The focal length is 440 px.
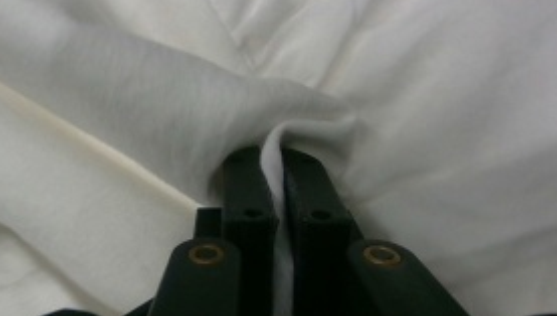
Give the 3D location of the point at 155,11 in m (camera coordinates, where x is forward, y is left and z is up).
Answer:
(0.147, 0.042, 0.051)

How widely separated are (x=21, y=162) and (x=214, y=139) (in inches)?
2.45

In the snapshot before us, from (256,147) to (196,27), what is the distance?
0.175 ft

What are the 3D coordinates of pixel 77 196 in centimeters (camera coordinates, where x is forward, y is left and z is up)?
(12.0, 5.8, -1.1)

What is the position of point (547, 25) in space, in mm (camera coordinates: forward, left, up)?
(133, -75, 37)

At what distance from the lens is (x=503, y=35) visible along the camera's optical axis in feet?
0.428

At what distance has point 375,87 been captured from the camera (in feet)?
0.419

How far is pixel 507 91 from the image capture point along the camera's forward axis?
0.124 m

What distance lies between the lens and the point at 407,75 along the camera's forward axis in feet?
0.418

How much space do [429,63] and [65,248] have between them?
0.379 feet

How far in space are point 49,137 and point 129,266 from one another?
4.7 cm

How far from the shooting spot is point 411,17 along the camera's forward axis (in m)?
0.133

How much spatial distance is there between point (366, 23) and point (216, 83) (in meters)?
0.052

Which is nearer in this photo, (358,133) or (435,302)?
(435,302)

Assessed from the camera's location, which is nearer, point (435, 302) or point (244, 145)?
point (435, 302)

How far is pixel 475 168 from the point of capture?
119 millimetres

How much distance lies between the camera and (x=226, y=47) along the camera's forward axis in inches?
5.40

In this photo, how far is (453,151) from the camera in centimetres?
12.1

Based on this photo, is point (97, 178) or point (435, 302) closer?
point (435, 302)

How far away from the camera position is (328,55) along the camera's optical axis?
0.133 meters

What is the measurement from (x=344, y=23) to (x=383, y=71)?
19 millimetres
